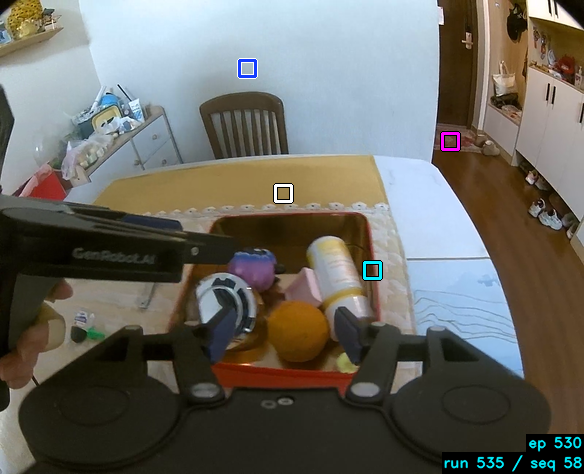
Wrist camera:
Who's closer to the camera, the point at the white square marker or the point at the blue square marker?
The point at the white square marker, by the look of it.
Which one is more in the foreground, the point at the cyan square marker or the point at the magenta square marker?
The closer one is the point at the cyan square marker.
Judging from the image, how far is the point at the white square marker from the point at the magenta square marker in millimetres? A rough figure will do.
Estimated: 2415 mm.
